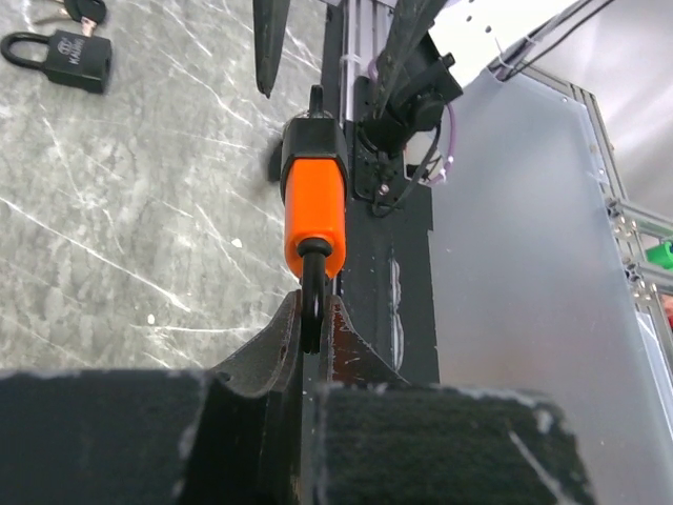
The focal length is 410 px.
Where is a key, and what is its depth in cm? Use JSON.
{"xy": [97, 15], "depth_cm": 43.2}
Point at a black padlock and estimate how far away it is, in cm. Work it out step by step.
Position in the image: (78, 62)
Opposite edges: (49, 80), (62, 30)
Span in pixels = sqrt((62 - 49)^2 + (80 - 30)^2) = 52 px
Actual span: about 5.1 cm
Depth = focal length * actual span / span in pixels = 410 * 5.1 / 52 = 40.2 cm
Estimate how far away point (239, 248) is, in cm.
40.5
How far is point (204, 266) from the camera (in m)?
0.383
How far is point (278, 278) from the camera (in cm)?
41.0
